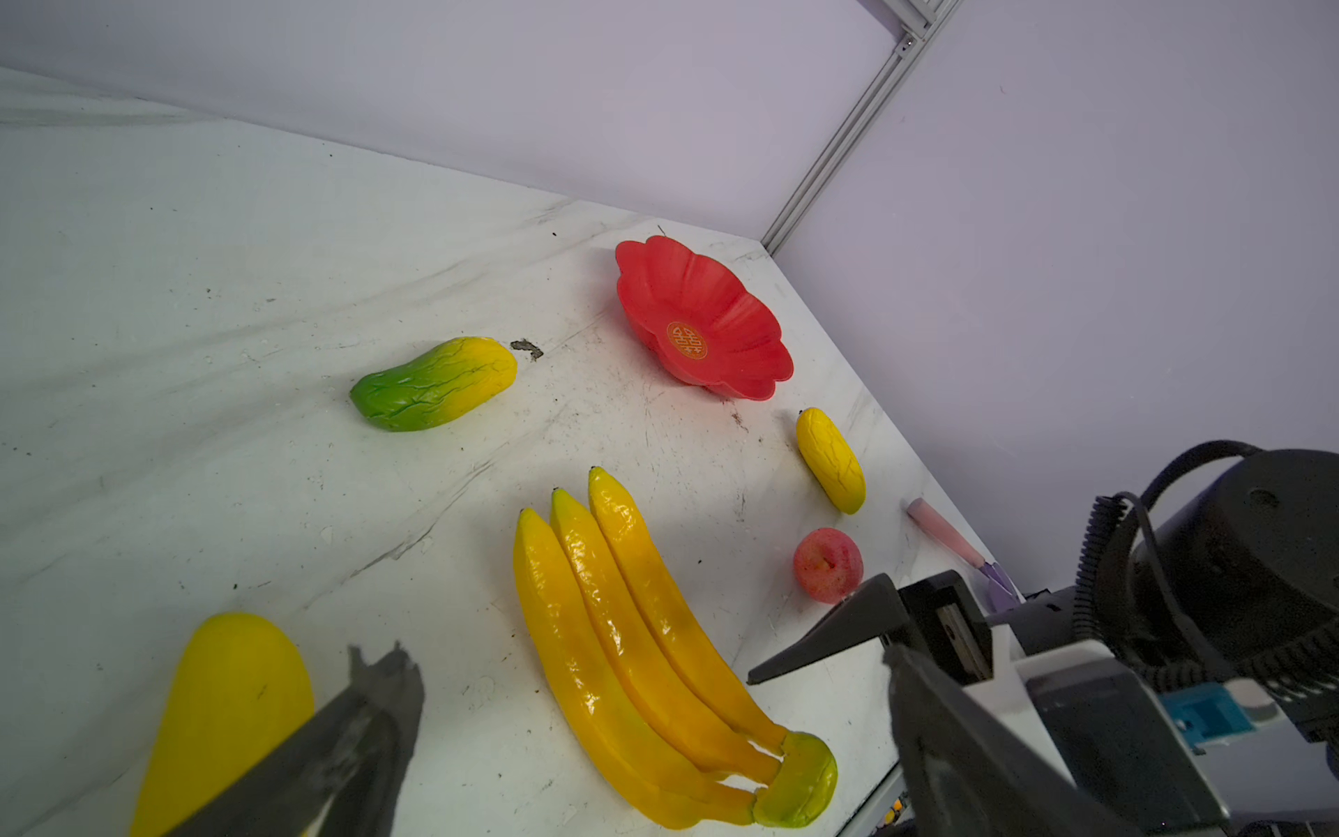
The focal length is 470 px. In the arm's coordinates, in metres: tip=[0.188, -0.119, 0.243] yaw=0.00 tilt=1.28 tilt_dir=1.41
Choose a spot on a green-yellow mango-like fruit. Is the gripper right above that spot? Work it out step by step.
Green-yellow mango-like fruit: at (415, 396)
Going straight down, the gripper lands at: (440, 820)
Gap right in the image: about -0.086 m
Gap up in the image: about 0.209 m
Image right, in the arm's axes = (cos(yaw), sin(yaw)) = (cos(0.00), sin(0.00)) = (1.000, 0.000)
Image up, in the arm's axes = (-sin(yaw), cos(yaw)) = (0.000, 1.000)
Move = gap right * image right + gap up * image up = -0.086 * (1.000, 0.000) + 0.209 * (0.000, 1.000) = (-0.086, 0.209) m
Goal = tip + move = (0.188, -0.119) + (-0.086, 0.209) = (0.102, 0.090) m
Distance to move = sqrt((-0.086)^2 + 0.209^2) = 0.226 m
Lined up (within 0.02 m)? 0.226 >= 0.02, so no
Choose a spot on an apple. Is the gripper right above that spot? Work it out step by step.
Apple: at (830, 565)
Going straight down, the gripper lands at: (440, 820)
Gap right in the image: about 0.274 m
Gap up in the image: about 0.169 m
Image right, in the arm's axes = (cos(yaw), sin(yaw)) = (cos(0.00), sin(0.00)) = (1.000, 0.000)
Image up, in the arm's axes = (-sin(yaw), cos(yaw)) = (0.000, 1.000)
Move = gap right * image right + gap up * image up = 0.274 * (1.000, 0.000) + 0.169 * (0.000, 1.000) = (0.274, 0.169) m
Goal = tip + move = (0.188, -0.119) + (0.274, 0.169) = (0.462, 0.050) m
Distance to move = sqrt(0.274^2 + 0.169^2) = 0.322 m
Lined up (within 0.02 m)? 0.322 >= 0.02, so no
